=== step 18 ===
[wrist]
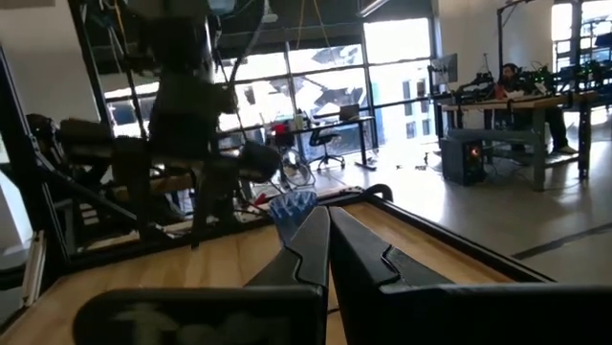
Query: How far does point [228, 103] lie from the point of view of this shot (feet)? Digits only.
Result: 0.9
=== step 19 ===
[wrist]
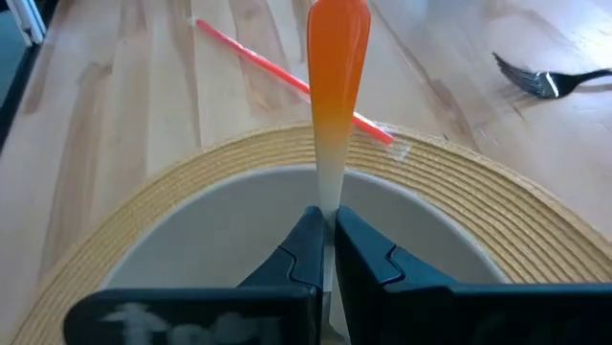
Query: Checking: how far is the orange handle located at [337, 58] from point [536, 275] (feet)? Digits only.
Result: 0.5
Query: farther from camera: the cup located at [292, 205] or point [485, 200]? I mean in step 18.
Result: point [485, 200]
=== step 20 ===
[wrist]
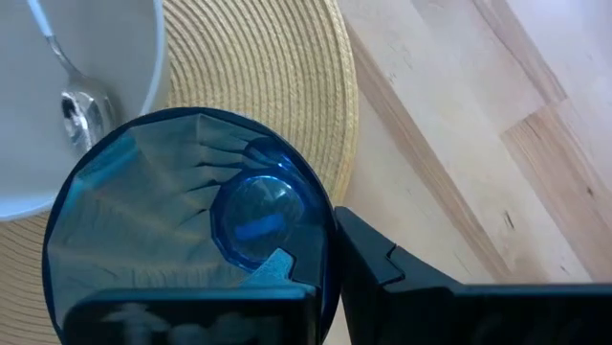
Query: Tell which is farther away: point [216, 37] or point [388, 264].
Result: point [216, 37]
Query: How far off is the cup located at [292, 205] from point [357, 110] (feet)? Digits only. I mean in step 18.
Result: 14.6
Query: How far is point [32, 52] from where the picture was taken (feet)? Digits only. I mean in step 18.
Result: 10.8
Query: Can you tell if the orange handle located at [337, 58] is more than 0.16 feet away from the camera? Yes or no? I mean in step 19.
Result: Yes.
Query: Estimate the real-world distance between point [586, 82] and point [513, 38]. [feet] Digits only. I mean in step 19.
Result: 0.2
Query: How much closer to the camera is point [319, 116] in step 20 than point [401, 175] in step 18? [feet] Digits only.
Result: 13.1
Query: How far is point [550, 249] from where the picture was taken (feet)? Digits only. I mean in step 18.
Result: 6.4
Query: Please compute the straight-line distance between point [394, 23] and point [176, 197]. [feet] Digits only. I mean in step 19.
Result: 0.8
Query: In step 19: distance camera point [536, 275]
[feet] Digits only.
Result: 0.5
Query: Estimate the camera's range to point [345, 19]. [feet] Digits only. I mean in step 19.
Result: 0.3
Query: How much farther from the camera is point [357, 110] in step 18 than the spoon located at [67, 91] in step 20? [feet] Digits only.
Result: 15.1
